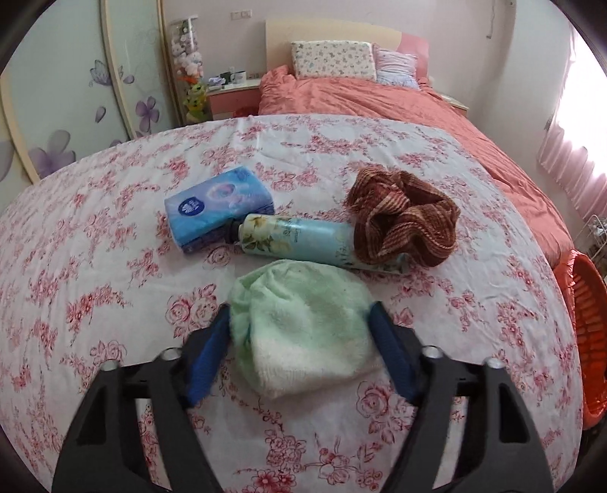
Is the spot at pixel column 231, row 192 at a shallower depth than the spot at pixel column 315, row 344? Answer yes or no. No.
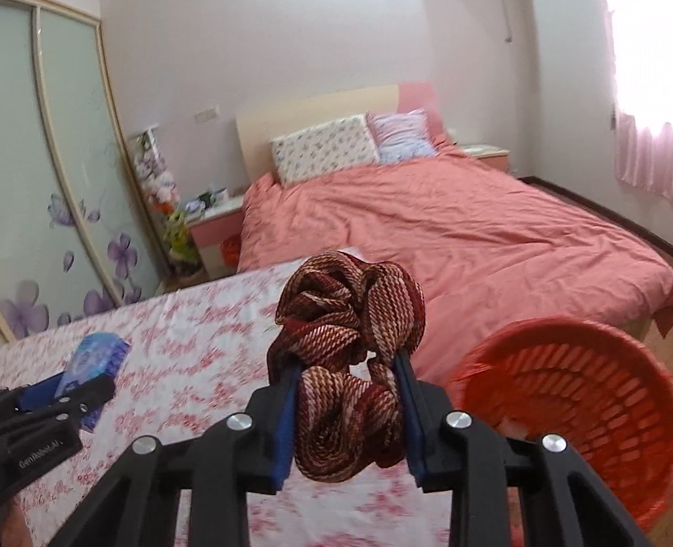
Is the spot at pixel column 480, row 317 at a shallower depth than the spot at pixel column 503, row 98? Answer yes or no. Yes.
